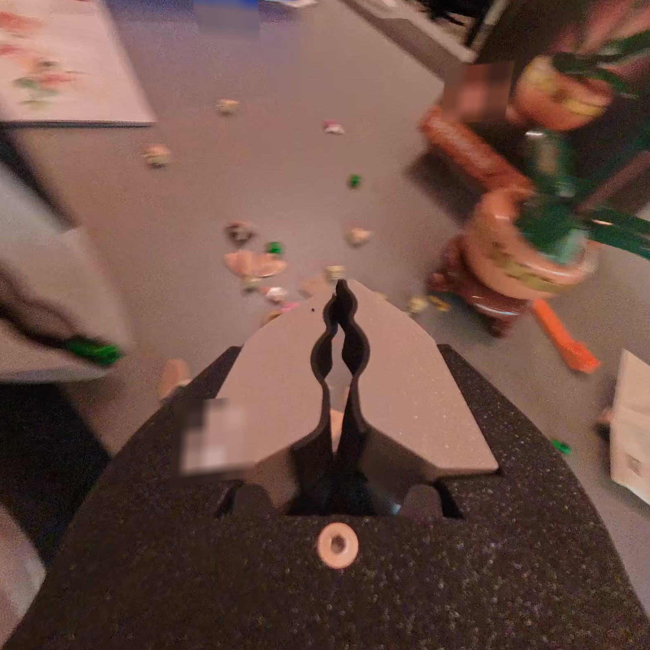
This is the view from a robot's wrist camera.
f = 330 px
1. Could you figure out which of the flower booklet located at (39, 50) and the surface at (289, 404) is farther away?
The flower booklet located at (39, 50) is further away.
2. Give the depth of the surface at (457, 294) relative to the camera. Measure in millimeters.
It's roughly 256 mm from the lens.
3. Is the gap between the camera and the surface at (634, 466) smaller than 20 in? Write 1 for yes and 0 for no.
1
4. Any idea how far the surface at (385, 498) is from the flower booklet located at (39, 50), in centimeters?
Looks like 39.3 cm.
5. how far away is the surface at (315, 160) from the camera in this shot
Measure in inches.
It's 11.4 in away.
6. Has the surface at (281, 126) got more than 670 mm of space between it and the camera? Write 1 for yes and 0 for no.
0
